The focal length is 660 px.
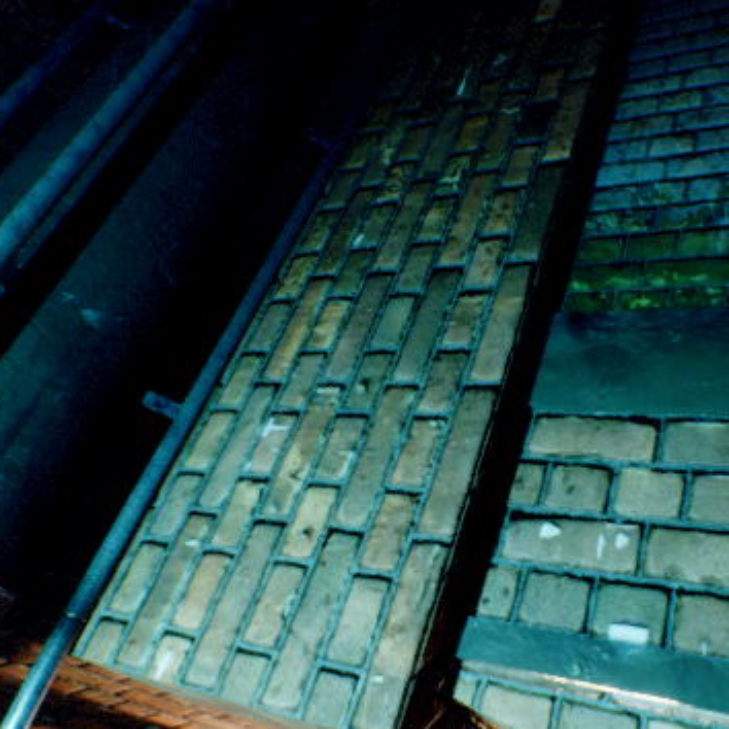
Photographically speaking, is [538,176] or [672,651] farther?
[538,176]

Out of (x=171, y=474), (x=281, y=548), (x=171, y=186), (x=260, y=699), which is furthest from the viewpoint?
(x=171, y=186)

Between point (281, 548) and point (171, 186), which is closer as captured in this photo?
point (281, 548)

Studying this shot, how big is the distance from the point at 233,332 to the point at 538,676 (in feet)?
3.70

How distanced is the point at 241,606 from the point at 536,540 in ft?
1.87

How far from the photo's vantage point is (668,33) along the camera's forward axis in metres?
2.05

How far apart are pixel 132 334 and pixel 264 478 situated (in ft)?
1.42

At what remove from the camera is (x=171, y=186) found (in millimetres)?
1678

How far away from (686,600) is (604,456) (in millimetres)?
329

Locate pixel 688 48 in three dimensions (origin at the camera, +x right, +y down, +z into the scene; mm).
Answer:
(945, -901, 1959)

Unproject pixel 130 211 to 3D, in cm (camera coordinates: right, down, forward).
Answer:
(-49, -31, 160)

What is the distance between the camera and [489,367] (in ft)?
4.41

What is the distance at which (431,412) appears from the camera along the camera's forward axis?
1.34 m

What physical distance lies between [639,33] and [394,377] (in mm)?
1460

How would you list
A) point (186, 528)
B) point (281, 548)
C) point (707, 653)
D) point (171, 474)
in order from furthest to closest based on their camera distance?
point (171, 474) > point (186, 528) > point (281, 548) > point (707, 653)

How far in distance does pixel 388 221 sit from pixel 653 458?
3.22 feet

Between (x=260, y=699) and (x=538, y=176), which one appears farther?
(x=538, y=176)

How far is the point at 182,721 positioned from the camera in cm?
229

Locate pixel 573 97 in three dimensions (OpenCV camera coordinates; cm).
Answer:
(57, -70, 183)

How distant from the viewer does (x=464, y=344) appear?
142 cm

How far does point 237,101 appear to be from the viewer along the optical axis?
6.11 ft

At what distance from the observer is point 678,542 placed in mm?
1043

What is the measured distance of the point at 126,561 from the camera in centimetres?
146
